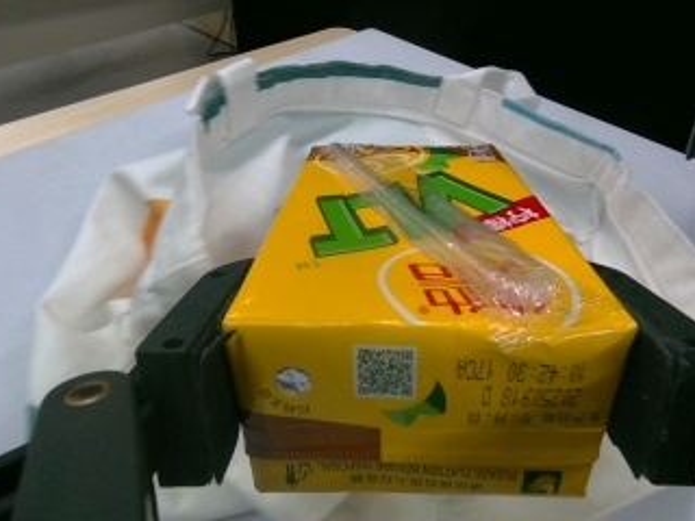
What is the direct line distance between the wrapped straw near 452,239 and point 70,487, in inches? around 3 in
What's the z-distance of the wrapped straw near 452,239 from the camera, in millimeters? around 89 mm
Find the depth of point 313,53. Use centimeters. around 51 cm
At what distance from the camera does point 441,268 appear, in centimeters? around 8 cm
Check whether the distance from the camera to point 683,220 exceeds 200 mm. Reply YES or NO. YES
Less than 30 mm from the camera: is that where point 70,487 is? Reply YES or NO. NO
